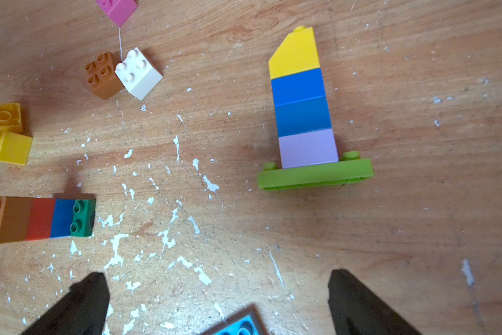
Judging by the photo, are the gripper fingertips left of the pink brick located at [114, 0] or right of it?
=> Right
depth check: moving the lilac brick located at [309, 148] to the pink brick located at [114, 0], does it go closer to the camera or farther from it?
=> Farther
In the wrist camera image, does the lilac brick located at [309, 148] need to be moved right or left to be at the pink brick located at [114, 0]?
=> Left
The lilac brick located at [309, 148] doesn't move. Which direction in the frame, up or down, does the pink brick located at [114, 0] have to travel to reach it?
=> Down
